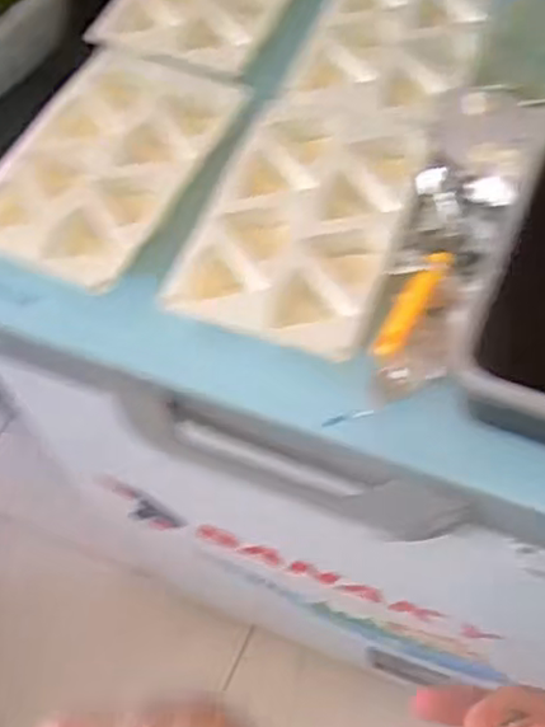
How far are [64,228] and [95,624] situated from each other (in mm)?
875

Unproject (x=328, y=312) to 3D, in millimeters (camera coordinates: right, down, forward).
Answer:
(41, -37, 588)

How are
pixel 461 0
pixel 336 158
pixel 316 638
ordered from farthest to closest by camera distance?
pixel 316 638, pixel 461 0, pixel 336 158

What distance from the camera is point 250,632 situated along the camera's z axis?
125.8 centimetres

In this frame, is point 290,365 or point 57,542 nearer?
point 290,365

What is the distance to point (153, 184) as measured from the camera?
0.663 m

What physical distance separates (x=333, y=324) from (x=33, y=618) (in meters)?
0.986

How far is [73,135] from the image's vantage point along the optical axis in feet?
2.298

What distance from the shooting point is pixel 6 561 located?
4.548 feet

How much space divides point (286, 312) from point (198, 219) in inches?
4.08

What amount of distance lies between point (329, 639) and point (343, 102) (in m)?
0.794

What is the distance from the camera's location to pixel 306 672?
4.032 ft

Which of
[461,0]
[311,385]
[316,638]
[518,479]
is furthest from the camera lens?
[316,638]

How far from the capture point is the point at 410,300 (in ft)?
1.890

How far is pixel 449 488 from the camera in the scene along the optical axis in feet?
1.781

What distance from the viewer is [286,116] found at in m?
0.689

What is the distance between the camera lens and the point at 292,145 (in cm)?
67.0

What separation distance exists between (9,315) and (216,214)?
180mm

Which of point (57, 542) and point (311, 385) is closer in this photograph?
point (311, 385)

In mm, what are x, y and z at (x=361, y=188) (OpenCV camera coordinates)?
(69, -134, 638)

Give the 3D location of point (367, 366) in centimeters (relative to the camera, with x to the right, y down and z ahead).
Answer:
(6.7, 0.2, 57.1)

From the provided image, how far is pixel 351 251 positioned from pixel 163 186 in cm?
16.3
